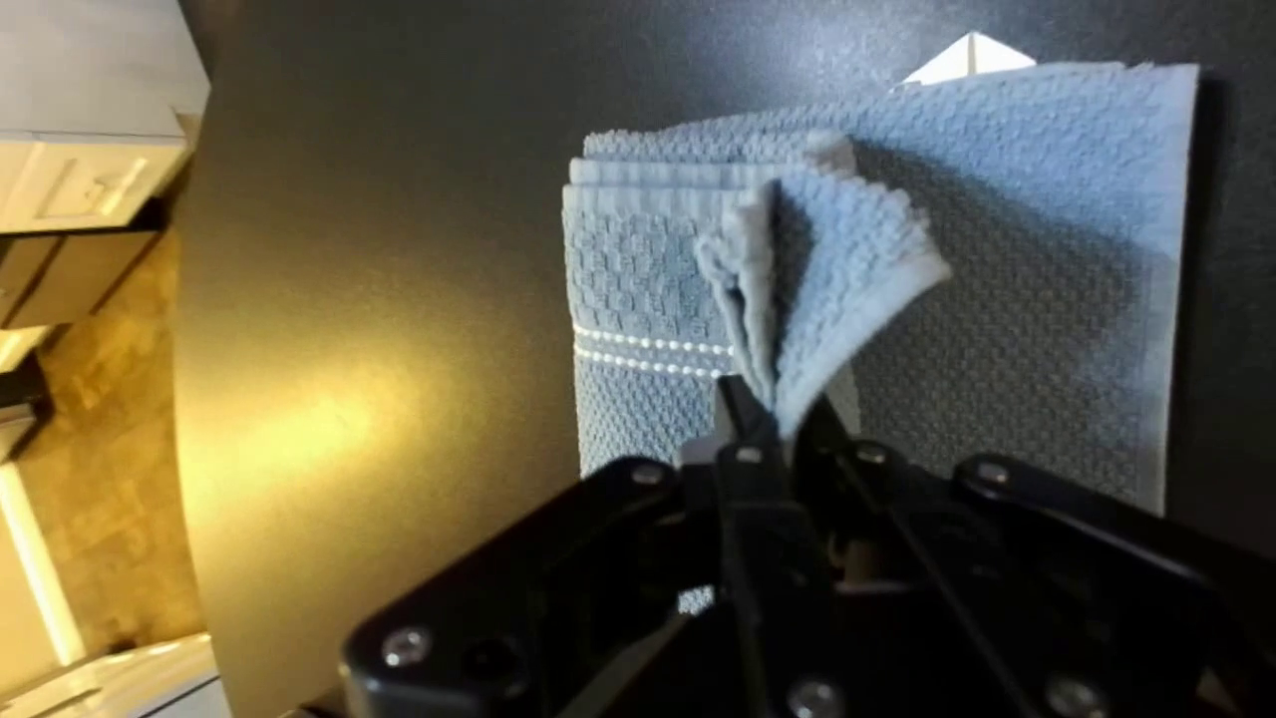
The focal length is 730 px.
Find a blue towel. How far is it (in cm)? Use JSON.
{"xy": [1008, 171], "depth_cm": 20.6}
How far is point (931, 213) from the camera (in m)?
0.22
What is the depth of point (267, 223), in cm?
46.3
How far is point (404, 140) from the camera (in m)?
0.38
